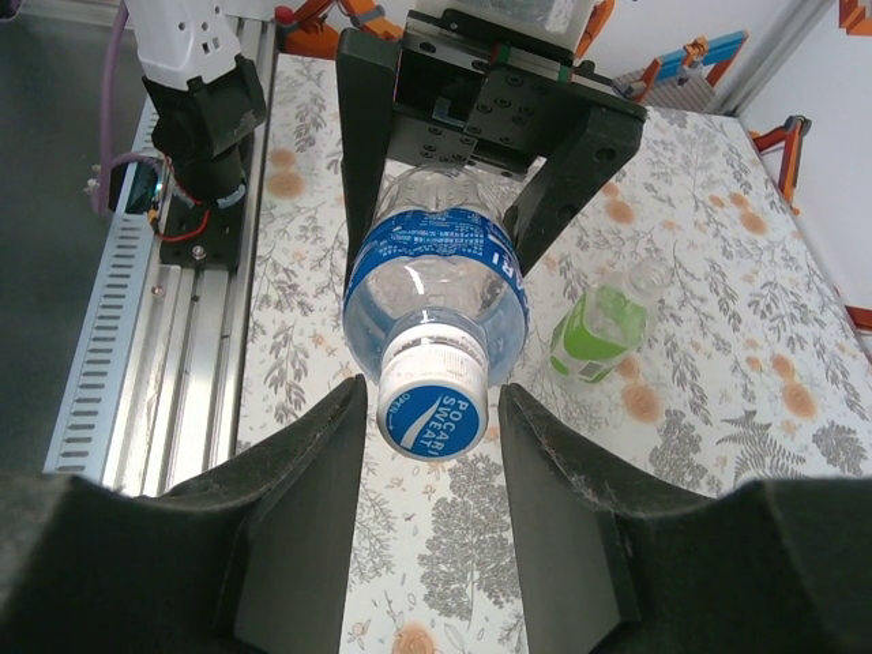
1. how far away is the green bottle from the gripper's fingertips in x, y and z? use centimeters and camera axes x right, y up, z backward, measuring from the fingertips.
(14.4, 2.4, -28.5)
